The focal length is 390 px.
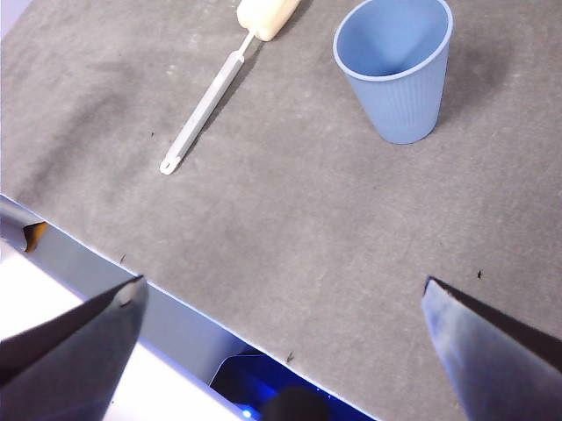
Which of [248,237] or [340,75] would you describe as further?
[340,75]

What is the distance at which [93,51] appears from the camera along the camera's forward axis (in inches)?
23.92

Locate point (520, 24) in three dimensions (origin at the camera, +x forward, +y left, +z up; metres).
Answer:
(0.367, -0.215, 0.171)

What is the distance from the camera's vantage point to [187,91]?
49.6 cm

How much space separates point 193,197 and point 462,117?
276 mm

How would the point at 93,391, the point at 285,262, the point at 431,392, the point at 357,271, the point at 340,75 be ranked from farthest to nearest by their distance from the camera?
the point at 340,75, the point at 285,262, the point at 357,271, the point at 431,392, the point at 93,391

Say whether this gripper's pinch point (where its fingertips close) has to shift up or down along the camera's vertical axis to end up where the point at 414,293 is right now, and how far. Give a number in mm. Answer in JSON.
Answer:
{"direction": "down", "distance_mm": 40}

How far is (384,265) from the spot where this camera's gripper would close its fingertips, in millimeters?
211

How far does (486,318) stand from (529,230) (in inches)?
9.37

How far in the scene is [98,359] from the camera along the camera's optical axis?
10.0 cm

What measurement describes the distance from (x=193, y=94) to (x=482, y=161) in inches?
13.25

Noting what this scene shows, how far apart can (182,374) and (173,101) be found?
32.3 cm

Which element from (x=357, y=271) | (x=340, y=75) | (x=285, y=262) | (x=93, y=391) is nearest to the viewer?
(x=93, y=391)

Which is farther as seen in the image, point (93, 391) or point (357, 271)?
point (357, 271)

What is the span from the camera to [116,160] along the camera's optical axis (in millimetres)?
493

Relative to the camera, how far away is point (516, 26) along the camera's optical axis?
36.7 cm

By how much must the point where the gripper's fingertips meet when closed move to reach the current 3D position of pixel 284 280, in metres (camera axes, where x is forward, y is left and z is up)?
(0.220, 0.003, -0.038)

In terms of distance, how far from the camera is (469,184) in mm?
328

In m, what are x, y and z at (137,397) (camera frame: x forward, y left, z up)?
(0.357, 0.135, -0.170)

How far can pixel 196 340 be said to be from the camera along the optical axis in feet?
3.18

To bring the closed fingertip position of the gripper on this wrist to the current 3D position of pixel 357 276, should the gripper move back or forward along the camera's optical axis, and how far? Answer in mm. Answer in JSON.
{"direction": "forward", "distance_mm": 198}

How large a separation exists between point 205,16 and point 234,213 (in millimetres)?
309

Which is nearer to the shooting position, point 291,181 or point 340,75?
point 291,181

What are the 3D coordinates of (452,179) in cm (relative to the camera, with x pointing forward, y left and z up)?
(33.5, -13.9, 2.5)

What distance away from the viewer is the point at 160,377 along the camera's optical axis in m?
0.36

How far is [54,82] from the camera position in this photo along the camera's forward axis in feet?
2.02

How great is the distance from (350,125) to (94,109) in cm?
37.0
